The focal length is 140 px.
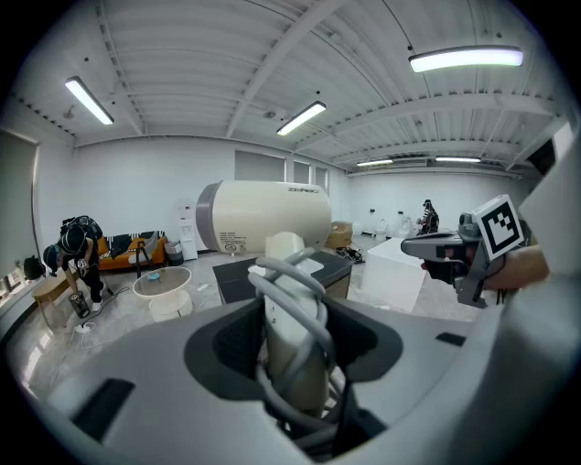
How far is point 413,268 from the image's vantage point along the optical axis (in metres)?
1.197

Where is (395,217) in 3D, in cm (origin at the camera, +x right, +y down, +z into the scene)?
(379.9, -55.3, 425.9)

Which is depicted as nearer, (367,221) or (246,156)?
(246,156)

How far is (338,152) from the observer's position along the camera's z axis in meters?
3.878

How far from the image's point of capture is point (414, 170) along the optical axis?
3.166m

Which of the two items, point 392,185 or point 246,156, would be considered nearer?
point 246,156

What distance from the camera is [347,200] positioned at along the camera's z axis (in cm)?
563.8

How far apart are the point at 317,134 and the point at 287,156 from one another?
1.235 metres

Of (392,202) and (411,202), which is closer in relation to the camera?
(411,202)

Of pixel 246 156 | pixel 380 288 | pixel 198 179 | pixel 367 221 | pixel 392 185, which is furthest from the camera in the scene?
pixel 367 221

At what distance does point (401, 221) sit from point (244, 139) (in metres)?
5.359

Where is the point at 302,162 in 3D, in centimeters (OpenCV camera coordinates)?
(37.3, -222.5, 409.2)

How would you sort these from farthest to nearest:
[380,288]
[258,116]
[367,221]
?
[367,221] > [258,116] > [380,288]

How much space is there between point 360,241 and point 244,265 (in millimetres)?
4371

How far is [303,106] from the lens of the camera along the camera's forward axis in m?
1.843

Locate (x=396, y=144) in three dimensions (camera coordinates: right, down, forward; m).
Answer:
(2.688, -2.258, 2.629)

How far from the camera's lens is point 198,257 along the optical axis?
2.625 meters

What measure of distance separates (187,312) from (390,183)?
6149mm

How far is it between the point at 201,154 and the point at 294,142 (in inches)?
92.44

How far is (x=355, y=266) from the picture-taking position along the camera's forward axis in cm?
244.2

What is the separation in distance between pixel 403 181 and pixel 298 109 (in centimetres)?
419.1

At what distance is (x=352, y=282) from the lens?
1.952 meters

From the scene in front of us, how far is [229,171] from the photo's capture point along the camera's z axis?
2897 mm
